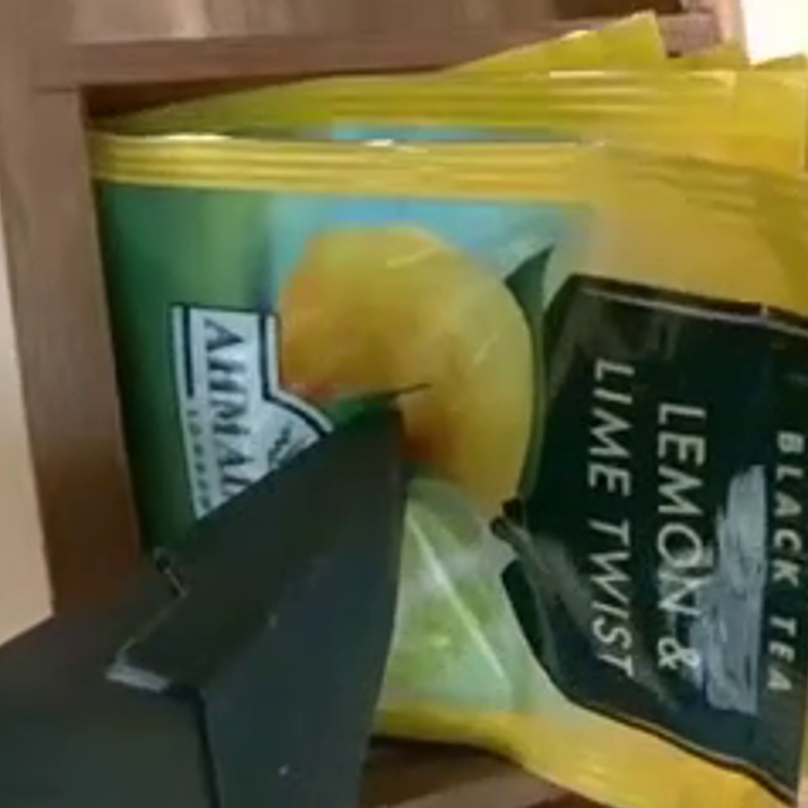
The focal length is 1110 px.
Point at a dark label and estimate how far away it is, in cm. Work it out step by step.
Location: (660, 527)
Edges: (641, 726), (695, 301)
Size in the image = √((695 − 641)² + (726 − 301)²) = 428 px
Physical size ≈ 4.1 cm
Depth = focal length × physical size / size in the image = 1110 × 4.1 / 428 = 10.6 cm
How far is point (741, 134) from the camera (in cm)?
9.7
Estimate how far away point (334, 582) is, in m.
0.08
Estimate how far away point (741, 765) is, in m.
0.10
